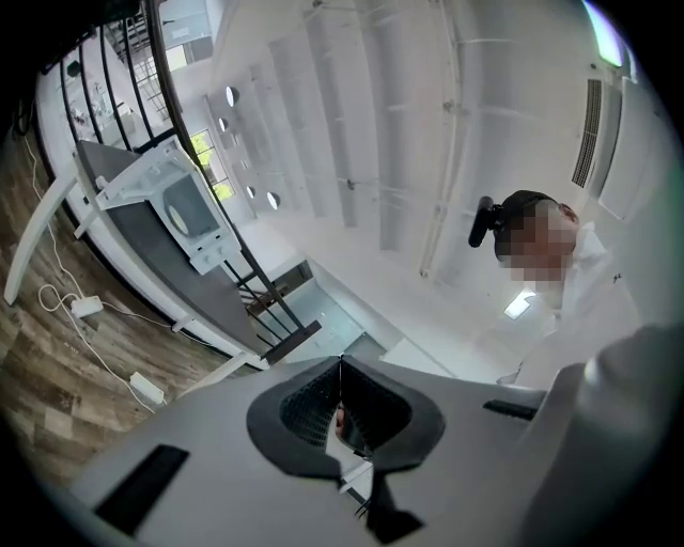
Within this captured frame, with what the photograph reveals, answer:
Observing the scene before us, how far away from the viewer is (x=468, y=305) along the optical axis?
8.464ft

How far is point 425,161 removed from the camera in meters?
2.043

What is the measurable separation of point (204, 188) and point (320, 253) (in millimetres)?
3898

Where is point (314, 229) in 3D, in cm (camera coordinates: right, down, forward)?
(-86.9, -158.6, 522.6)

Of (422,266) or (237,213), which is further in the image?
(237,213)

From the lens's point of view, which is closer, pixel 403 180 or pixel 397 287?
pixel 403 180

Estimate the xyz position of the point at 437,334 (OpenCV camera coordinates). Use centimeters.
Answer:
(164.5, 99.2, 243.5)

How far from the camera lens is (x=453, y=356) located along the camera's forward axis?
2.132m

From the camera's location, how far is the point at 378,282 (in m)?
3.438

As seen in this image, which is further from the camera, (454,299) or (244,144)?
(244,144)

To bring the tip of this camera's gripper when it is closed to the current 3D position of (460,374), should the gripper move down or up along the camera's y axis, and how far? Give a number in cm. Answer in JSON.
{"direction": "down", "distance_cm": 144.6}

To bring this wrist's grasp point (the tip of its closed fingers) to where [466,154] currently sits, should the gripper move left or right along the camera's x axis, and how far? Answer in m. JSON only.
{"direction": "right", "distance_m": 1.499}

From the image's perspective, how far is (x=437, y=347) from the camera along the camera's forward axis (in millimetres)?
2302

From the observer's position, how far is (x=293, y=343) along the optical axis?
2.700 meters

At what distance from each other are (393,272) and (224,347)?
10.880 ft

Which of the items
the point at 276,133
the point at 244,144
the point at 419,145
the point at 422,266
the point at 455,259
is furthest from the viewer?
the point at 244,144

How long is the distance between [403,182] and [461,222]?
1.245 meters

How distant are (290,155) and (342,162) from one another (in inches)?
85.03

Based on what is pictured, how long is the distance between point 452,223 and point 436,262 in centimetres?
79.5

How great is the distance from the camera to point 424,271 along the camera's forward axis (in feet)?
10.005

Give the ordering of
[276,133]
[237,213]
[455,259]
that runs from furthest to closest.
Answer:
1. [237,213]
2. [276,133]
3. [455,259]

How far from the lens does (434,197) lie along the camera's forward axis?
2.068m

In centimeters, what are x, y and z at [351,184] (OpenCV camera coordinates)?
(17.5, -159.8, 256.7)

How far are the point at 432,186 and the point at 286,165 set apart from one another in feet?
15.648

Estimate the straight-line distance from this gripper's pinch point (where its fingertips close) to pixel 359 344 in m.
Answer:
4.908

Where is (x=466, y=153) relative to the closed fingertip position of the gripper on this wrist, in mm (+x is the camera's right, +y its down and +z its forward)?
(1492, -1533, 1253)

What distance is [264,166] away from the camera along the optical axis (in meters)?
5.546
